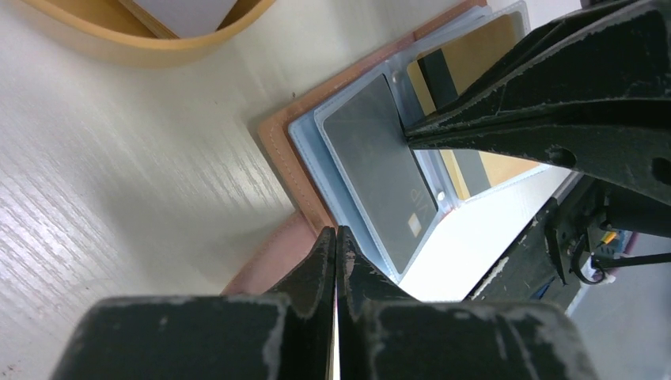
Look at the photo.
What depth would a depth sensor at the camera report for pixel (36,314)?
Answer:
10.8 cm
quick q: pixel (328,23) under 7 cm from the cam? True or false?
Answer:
false
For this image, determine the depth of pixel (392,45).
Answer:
16.9 cm
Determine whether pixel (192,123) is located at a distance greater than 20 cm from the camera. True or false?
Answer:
false
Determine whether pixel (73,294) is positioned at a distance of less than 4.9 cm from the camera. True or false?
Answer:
false
